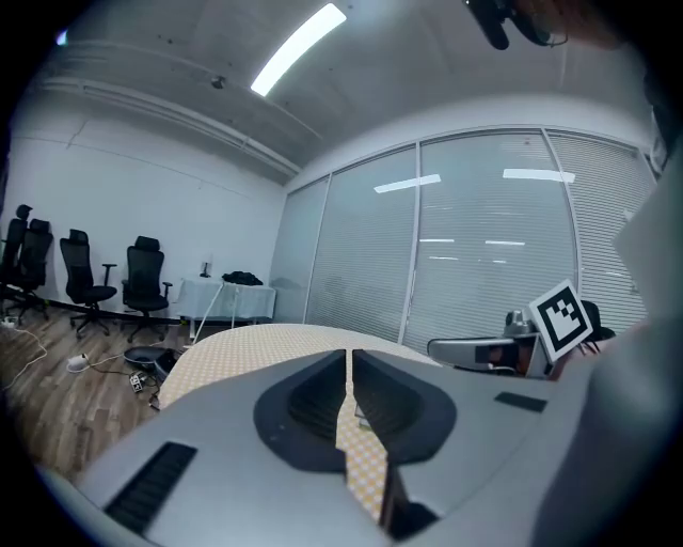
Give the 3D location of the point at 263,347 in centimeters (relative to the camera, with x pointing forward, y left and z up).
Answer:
(55.8, 31.9, -29.3)

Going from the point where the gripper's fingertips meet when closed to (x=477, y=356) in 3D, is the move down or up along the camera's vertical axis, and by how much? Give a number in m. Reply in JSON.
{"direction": "down", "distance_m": 0.037}

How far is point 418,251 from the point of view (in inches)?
42.66

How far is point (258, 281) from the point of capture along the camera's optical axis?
238.7 centimetres

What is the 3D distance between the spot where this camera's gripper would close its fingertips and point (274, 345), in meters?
0.626

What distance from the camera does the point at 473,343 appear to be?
0.462 feet

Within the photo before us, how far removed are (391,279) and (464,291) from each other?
512mm

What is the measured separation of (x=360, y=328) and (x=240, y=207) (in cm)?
250.0

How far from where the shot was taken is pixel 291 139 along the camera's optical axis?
224.8 centimetres

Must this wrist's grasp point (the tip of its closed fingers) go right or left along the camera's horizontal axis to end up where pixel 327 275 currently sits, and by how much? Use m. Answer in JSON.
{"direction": "left", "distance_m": 0.187}

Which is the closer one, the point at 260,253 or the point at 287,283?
the point at 287,283

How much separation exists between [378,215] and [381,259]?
15.68 inches

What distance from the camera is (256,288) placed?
201.3cm

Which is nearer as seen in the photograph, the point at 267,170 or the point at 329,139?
the point at 329,139

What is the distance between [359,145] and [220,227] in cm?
222.8

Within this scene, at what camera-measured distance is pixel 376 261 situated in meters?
1.289

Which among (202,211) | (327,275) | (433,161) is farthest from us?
(202,211)

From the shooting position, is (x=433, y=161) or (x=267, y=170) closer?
(x=433, y=161)

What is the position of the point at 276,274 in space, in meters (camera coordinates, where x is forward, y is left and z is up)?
(2.327, 1.024, -0.018)

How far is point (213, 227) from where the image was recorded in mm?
1944

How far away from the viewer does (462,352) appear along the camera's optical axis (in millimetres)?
146

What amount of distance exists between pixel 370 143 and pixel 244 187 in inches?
80.56

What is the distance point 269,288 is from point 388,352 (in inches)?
76.31

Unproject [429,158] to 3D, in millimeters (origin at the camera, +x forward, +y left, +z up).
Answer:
(1097, -713, 962)

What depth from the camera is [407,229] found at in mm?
1156

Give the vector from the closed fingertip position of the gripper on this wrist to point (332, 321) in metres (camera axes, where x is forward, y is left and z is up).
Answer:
(1.376, 0.124, -0.404)

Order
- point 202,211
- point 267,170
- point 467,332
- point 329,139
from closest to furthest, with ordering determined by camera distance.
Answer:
point 467,332 < point 202,211 < point 329,139 < point 267,170
